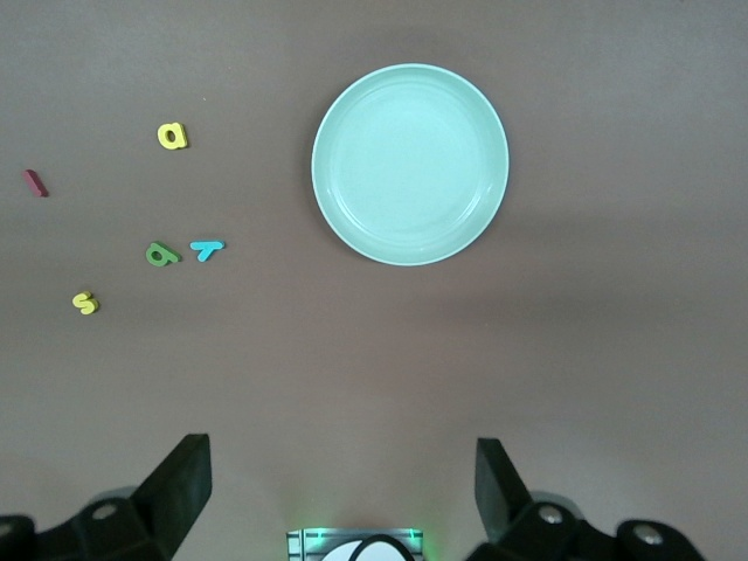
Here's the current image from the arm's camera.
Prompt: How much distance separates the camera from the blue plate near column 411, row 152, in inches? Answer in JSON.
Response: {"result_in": 18.5}

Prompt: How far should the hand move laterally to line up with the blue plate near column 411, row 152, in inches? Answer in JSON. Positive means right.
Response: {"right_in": 2.0}

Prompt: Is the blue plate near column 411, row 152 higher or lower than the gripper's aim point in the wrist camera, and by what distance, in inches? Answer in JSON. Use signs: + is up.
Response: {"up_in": 6.2}

